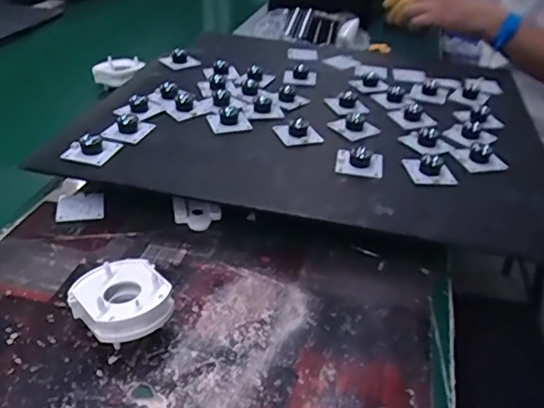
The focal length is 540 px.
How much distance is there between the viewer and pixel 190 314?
40.8cm

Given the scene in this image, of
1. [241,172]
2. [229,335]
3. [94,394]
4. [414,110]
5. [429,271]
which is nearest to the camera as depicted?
[94,394]

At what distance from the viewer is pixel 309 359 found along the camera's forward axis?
0.38m

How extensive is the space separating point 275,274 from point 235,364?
10.0 cm

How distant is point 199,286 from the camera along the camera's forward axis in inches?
17.15

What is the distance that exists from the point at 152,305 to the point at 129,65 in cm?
48.7

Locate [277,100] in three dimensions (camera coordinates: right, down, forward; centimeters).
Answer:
(0.7, -12.5, 64.9)

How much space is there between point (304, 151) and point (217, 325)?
0.744ft

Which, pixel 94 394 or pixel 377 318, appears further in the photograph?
pixel 377 318

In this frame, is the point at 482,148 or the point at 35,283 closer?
the point at 35,283

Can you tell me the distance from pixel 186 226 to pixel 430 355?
0.792ft

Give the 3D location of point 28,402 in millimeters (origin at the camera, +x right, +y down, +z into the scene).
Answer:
(-154, 125, 340)

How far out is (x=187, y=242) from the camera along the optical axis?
0.48 meters

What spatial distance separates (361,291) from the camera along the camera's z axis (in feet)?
1.43

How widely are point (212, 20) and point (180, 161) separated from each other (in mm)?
2118

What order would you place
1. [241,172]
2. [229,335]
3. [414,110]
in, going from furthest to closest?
[414,110] → [241,172] → [229,335]

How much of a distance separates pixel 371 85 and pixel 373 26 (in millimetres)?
527

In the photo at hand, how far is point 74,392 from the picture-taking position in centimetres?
34.8

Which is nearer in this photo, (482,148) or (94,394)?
(94,394)

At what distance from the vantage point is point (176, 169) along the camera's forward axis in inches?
19.90

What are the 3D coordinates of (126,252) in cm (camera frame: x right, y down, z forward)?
(-12.8, 4.2, 47.0)

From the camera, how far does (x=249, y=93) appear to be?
0.66 metres

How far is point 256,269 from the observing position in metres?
0.46
